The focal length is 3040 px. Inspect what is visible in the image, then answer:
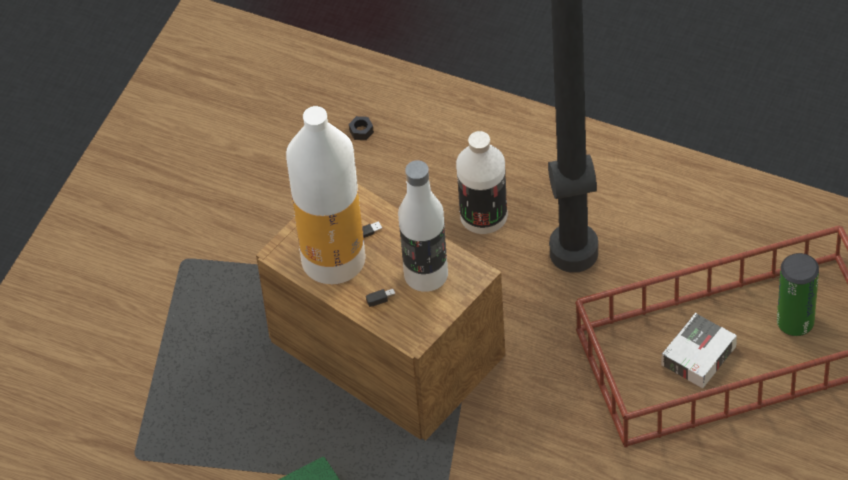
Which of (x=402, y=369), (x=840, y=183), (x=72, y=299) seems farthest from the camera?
(x=840, y=183)

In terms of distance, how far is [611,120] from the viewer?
18.756 feet

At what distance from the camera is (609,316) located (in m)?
4.300

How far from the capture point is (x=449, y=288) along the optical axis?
4.117 meters

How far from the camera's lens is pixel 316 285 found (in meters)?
4.131

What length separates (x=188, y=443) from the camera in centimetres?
422.9

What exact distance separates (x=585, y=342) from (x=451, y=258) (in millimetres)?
262

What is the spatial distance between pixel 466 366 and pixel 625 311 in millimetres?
271

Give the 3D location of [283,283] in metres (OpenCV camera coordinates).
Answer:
(-0.192, 0.060, 4.161)

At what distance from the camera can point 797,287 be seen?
13.728 feet

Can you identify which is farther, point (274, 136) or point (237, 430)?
point (274, 136)

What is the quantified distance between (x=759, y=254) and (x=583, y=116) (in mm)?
356

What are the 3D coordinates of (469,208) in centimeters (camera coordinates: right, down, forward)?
(6.6, -4.5, 437.8)

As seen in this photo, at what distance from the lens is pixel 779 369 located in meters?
4.162

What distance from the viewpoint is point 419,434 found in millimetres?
4202

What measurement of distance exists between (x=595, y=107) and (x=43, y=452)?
71.41 inches
